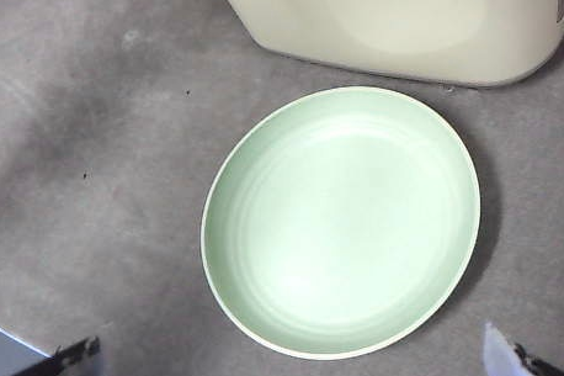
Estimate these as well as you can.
Prompt: In this picture, how far from the camera is the plate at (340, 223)?
Response: Somewhere near 39.8 centimeters.

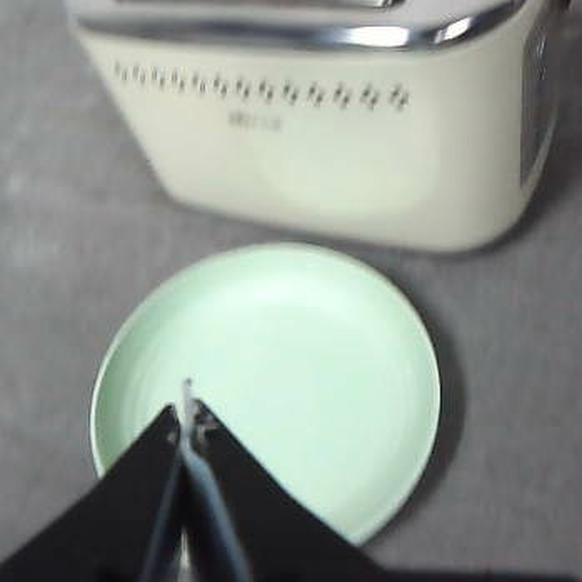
Prompt: In this picture, how far from the camera is the toaster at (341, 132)?
Response: Somewhere near 37.5 centimeters.

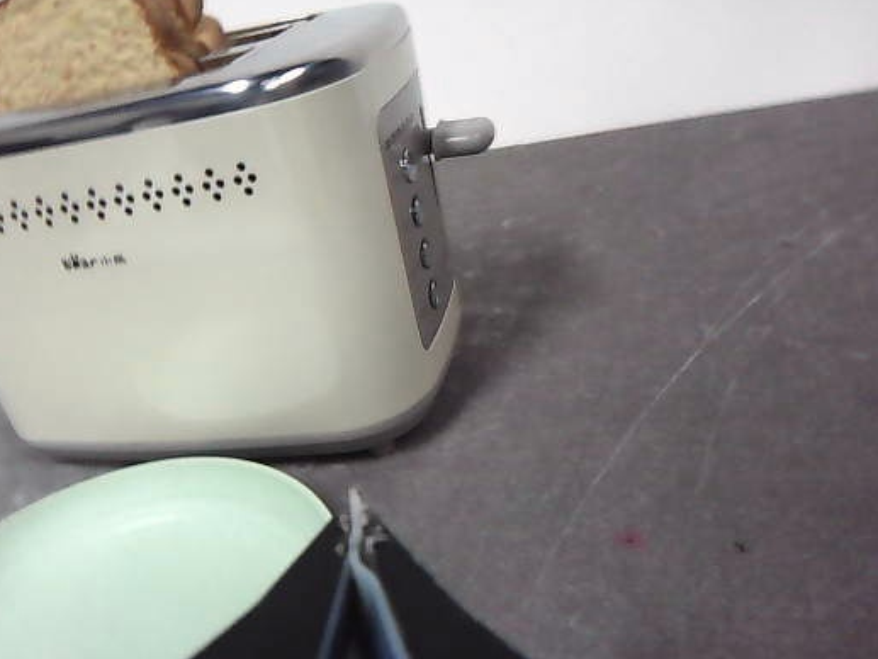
Prompt: In this picture, how far from the camera is the bread?
Response: Somewhere near 33.0 centimeters.

